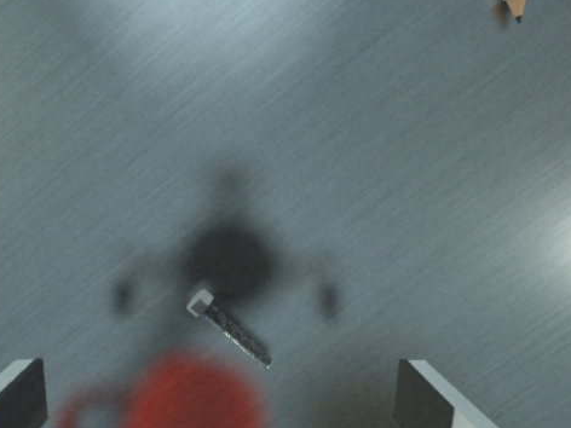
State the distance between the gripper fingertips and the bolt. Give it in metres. I'd put it at 0.034 m.
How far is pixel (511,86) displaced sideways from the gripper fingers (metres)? 0.108 m right to line up with pixel (511,86).
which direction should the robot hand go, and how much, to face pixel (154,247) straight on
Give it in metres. The move is 0.027 m left and 0.037 m up.
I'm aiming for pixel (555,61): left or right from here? It's right for pixel (555,61).
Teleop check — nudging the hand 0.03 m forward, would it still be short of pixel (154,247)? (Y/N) Y
